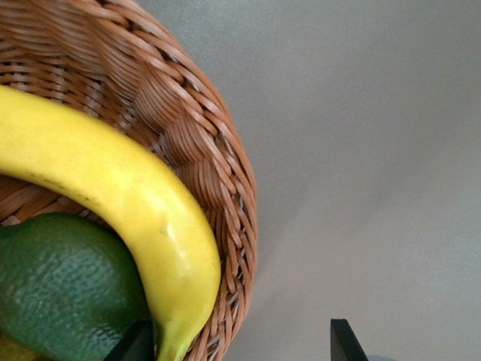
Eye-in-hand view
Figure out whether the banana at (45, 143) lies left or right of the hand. left
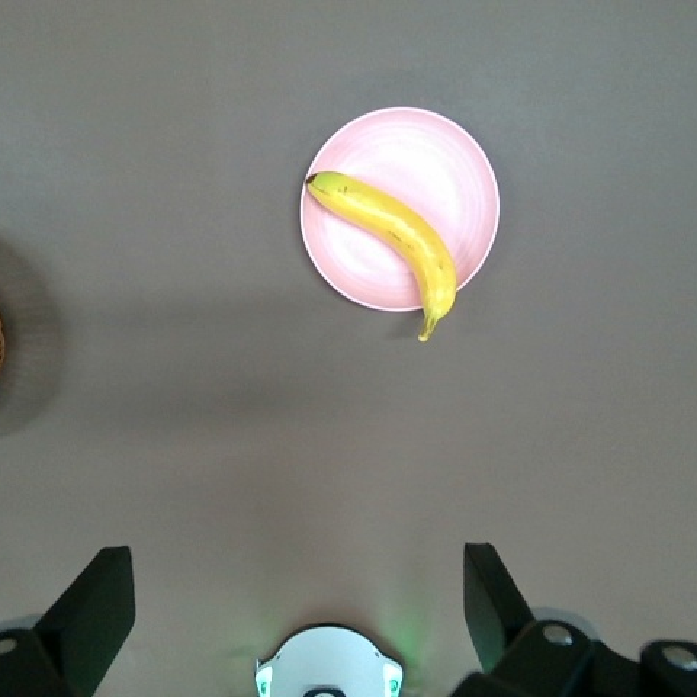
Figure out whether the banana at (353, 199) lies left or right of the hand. right
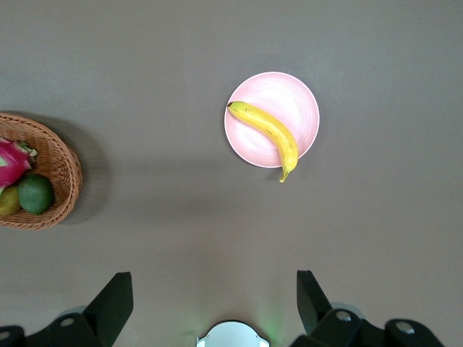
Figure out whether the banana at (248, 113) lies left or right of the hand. right
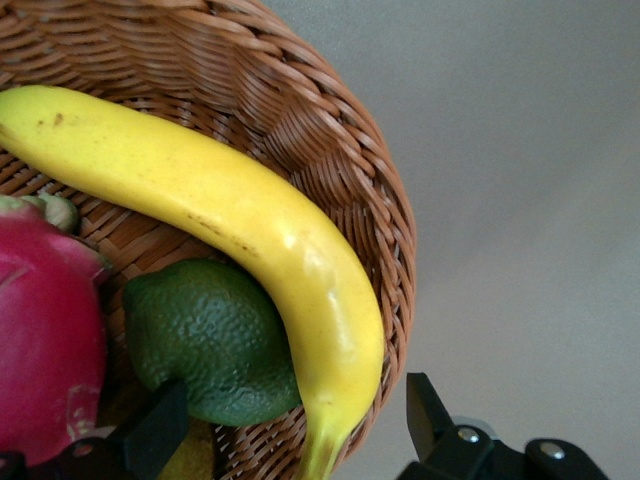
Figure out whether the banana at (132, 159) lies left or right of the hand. left
